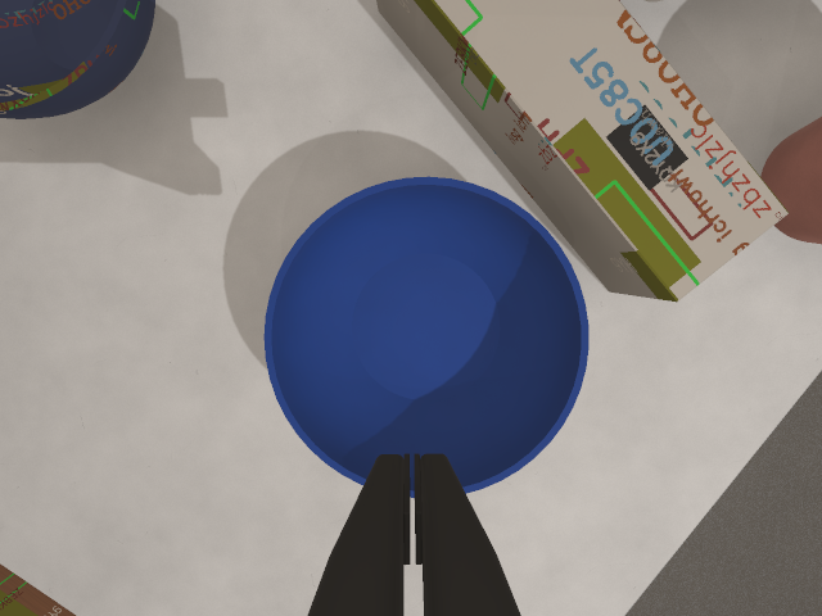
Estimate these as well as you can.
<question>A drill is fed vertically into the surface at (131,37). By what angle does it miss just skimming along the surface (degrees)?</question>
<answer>Approximately 9°.</answer>
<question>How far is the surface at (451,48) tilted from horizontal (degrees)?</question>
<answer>Approximately 90°.</answer>
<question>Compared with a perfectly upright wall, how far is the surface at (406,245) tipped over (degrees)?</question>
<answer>Approximately 51°.</answer>
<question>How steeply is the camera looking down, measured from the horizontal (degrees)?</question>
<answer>Approximately 85°.</answer>
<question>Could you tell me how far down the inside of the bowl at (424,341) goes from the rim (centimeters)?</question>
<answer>Approximately 5.4 cm.</answer>
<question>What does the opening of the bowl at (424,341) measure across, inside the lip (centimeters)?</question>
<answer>Approximately 14.5 cm.</answer>
